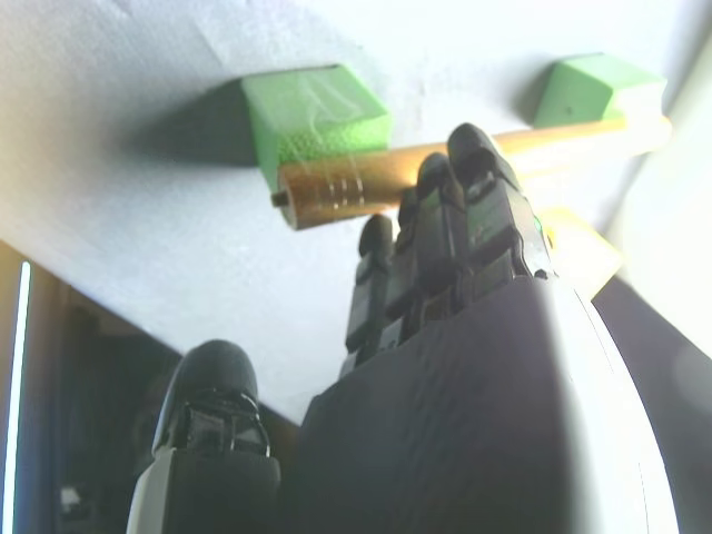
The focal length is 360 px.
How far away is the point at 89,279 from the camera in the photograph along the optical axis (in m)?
0.241

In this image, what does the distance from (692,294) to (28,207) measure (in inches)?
28.93

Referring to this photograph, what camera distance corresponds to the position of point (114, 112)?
0.606 feet

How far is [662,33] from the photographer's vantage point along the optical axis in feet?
1.104

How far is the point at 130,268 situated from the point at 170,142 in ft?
0.318

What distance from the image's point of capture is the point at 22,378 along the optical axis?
40.9cm

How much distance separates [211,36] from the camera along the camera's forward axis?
0.180 m

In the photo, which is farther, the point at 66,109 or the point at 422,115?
the point at 422,115

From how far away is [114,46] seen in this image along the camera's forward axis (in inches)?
6.54

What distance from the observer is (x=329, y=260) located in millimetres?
339

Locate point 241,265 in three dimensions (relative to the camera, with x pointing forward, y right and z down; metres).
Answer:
(0.294, -0.111, -0.015)

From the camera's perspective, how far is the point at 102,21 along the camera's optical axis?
15.8 centimetres

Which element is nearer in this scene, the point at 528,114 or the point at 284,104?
the point at 284,104

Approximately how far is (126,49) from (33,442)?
0.437m

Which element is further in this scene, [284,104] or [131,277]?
[131,277]

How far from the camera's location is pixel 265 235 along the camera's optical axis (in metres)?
0.284

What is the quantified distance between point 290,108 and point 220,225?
0.116m

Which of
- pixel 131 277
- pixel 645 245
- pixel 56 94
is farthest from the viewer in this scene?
pixel 645 245

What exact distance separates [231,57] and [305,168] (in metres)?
0.083

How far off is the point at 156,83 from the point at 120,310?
0.551ft

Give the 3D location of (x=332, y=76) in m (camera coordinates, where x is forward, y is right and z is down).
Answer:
(0.203, -0.027, -0.116)

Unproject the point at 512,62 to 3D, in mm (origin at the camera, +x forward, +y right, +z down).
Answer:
(276, 99, -167)

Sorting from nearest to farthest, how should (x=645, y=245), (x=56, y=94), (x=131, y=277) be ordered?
(x=56, y=94) < (x=131, y=277) < (x=645, y=245)
